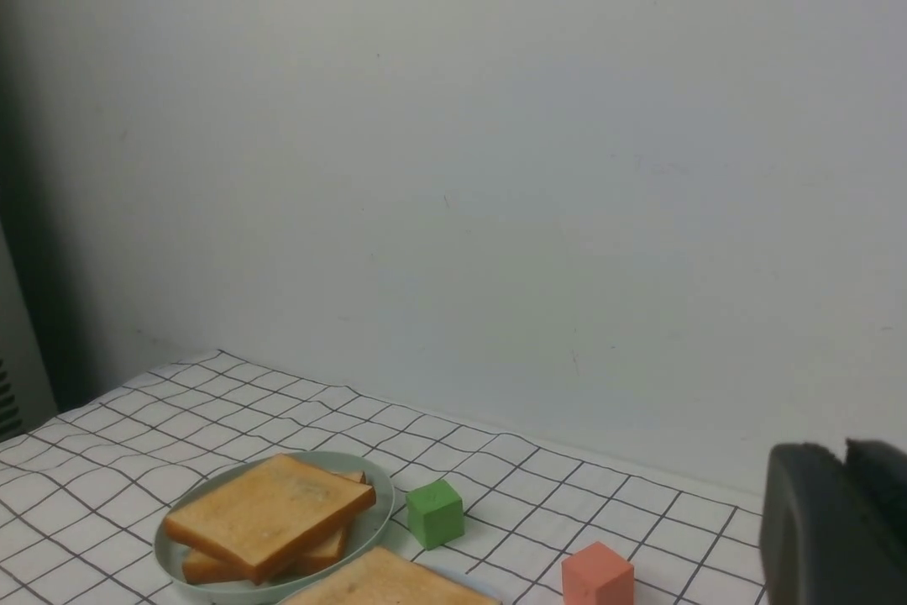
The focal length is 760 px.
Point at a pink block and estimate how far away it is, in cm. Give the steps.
Location: (596, 570)
Edges: (562, 573), (633, 573)
Size in the image = 633 - 562 = 71 px
True size ≈ 4.9 cm
Depth = focal length * true size / size in the image = 760 * 4.9 / 71 = 52.5 cm
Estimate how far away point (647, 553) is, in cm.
59.1
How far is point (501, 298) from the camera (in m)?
0.717
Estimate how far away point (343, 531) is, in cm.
60.1
